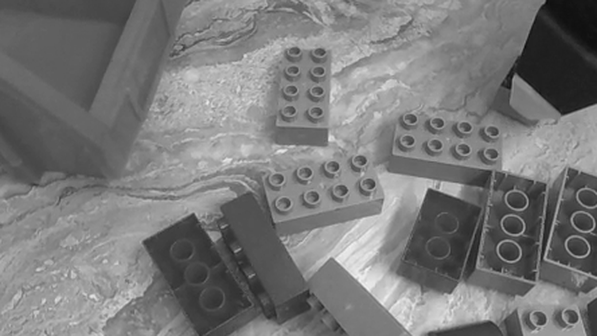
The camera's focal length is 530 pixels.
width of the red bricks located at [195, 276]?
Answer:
32 mm
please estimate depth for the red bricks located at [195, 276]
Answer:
274 mm
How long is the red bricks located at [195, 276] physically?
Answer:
66 mm
